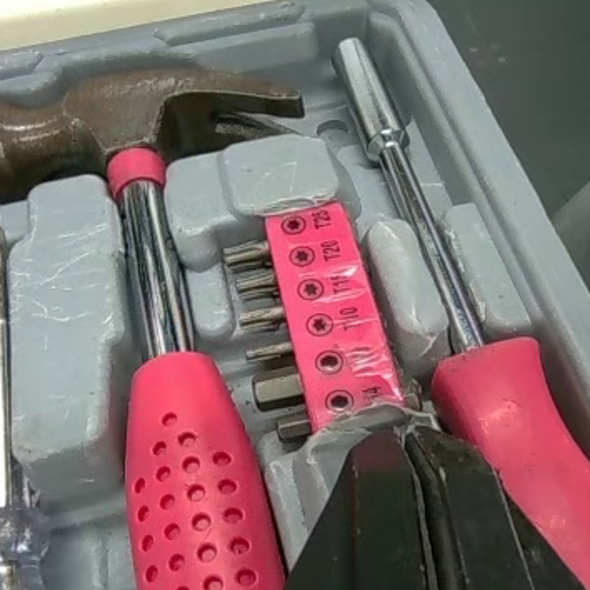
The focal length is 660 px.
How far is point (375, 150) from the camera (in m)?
0.128
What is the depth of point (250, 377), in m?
0.111
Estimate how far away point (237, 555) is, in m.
0.089
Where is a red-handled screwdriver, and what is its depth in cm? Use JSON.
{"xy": [202, 530], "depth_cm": 9.0}
